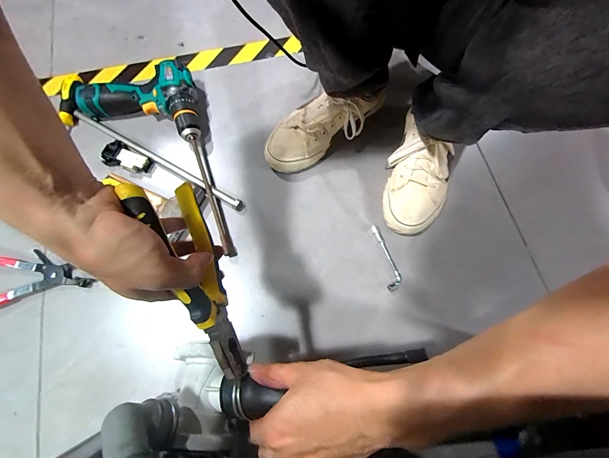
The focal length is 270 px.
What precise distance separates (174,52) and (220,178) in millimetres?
308

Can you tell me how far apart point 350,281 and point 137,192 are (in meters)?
0.337

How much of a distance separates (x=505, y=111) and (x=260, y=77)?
1.533ft

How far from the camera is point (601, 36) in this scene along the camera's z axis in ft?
0.475

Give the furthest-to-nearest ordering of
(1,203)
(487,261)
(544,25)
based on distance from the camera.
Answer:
(487,261), (544,25), (1,203)

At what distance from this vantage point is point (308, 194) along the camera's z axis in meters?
0.492

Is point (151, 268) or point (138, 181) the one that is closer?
point (151, 268)

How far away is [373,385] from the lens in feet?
0.636

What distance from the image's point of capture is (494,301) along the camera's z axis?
45.4 cm

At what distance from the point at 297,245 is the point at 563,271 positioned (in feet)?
1.479

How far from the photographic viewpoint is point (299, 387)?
0.216 meters

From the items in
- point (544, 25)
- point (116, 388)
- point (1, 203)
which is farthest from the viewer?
point (116, 388)

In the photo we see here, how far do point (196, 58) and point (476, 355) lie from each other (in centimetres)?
67.6

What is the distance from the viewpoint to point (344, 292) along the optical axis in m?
0.443

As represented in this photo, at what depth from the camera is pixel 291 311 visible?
43.5 cm

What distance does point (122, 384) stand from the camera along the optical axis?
16.13 inches

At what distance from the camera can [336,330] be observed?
1.399ft

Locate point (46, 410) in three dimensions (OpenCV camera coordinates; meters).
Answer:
(-0.371, 0.261, 0.393)

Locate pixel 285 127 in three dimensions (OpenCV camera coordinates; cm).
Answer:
(-3.3, -18.0, 48.8)

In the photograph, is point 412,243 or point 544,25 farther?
point 412,243

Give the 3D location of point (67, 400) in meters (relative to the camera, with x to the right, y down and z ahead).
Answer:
(-0.346, 0.251, 0.400)

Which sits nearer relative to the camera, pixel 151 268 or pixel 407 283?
pixel 151 268

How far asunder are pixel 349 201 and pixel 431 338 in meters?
0.257
